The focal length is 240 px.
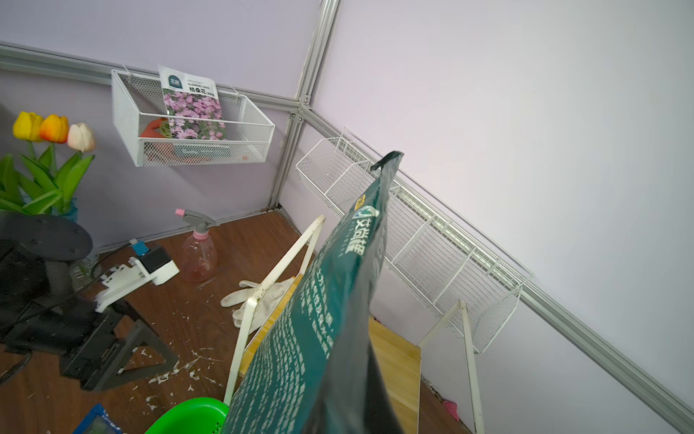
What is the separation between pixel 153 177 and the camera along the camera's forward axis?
1.982 ft

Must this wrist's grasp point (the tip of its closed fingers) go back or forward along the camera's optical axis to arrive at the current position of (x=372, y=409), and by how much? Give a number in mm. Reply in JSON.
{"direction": "back", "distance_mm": 35}

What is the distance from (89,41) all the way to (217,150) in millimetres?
242

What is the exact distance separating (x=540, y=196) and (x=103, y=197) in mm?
930

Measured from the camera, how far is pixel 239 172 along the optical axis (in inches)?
30.67

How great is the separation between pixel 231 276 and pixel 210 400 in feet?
1.042

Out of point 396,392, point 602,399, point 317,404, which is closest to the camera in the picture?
point 317,404

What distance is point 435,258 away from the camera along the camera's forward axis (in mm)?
612

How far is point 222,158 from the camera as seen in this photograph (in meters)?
0.542

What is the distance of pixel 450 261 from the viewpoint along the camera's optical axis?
590mm

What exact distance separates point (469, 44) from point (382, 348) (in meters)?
0.583

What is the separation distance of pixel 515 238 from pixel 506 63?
316 millimetres

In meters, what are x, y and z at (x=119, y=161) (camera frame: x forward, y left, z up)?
(0.535, 0.506, 0.103)

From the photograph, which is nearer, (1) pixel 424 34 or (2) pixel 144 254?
(2) pixel 144 254

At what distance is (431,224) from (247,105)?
21.17 inches

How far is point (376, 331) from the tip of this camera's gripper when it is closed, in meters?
0.430

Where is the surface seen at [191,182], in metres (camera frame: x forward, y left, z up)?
(0.681, 0.441, 0.076)

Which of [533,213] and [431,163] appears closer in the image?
[533,213]

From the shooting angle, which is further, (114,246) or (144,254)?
(114,246)

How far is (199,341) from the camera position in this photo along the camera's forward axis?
522 millimetres

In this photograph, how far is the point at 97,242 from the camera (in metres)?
0.600

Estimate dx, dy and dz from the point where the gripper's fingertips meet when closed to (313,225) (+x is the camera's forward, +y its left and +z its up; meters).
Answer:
(0.311, 0.059, 0.029)

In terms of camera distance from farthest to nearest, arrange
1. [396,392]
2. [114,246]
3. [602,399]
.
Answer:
1. [114,246]
2. [602,399]
3. [396,392]

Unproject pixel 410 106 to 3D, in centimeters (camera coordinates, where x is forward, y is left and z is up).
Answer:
(58.3, -15.0, 23.4)

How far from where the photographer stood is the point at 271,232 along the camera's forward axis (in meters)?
0.854

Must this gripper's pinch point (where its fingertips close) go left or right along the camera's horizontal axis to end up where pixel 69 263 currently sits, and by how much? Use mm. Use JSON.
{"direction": "left", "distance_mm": 277}

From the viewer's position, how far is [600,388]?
45.8 centimetres
